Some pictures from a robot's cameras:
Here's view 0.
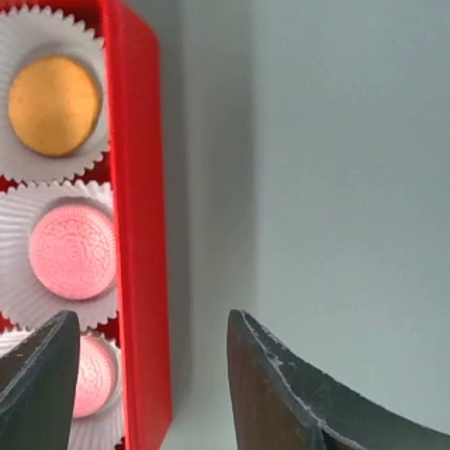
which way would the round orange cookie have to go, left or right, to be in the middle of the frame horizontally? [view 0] right
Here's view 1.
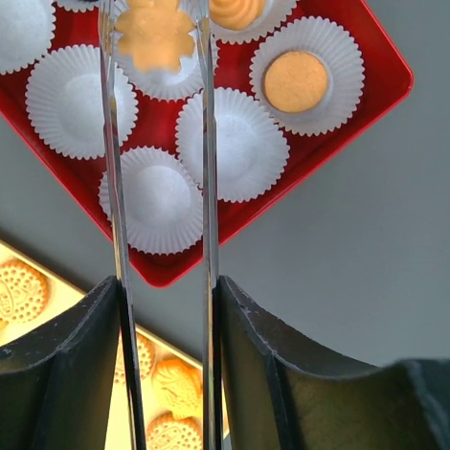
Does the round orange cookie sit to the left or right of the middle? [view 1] right
